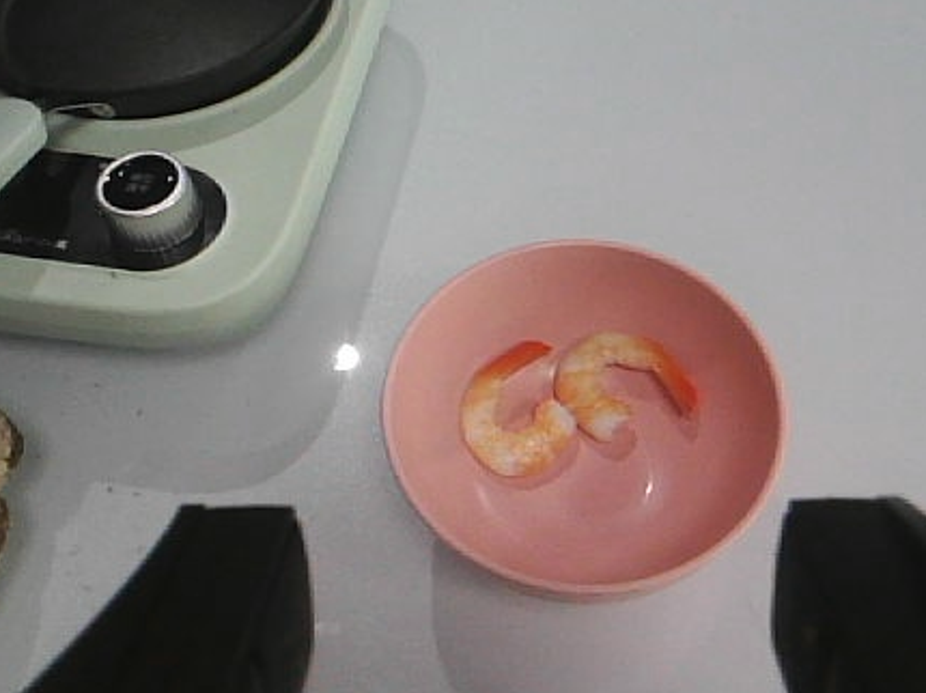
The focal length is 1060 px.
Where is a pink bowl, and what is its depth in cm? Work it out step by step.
Pixel: (627, 513)
Edge pixels: (407, 329), (759, 505)
Span in pixels = sqrt((759 - 407)^2 + (505 - 329)^2) = 394 px
Physical span: about 13.1 cm
Depth = focal length * physical span / span in pixels = 1060 * 13.1 / 394 = 35.2 cm
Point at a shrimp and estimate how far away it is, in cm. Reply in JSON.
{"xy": [513, 450], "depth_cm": 39.1}
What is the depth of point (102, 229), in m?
0.392
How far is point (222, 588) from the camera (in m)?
0.101
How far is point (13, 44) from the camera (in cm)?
45.6
